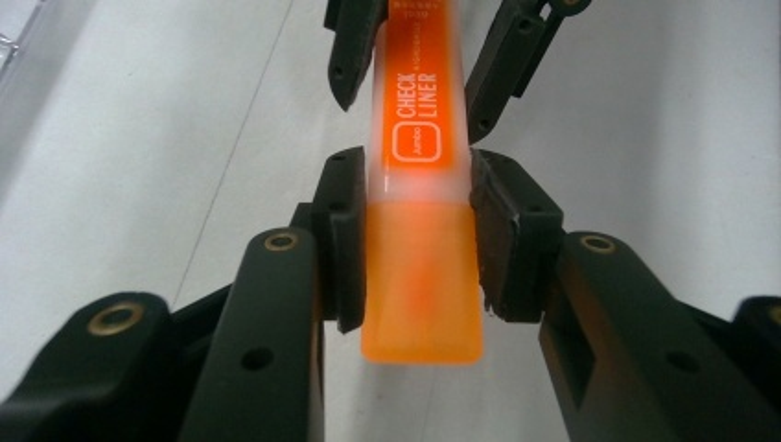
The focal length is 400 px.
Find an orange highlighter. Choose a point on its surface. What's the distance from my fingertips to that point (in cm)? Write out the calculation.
Where the fingertips would meet: at (408, 203), depth ~ 10.8 cm
Orange highlighter: at (420, 323), depth ~ 8.0 cm
Forward = object depth - fingertip depth = 8.0 - 10.8 = -2.8 cm
Right of the fingertips ~ 0.1 cm
Down from the fingertips ~ 2.5 cm
Total distance = sqrt(forward**2 + right**2 + down**2) = sqrt((-2.8)**2 + 0.1**2 + 2.5**2) = 3.8 cm
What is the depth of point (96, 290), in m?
0.140
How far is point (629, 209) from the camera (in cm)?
14.4
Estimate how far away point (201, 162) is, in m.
0.152
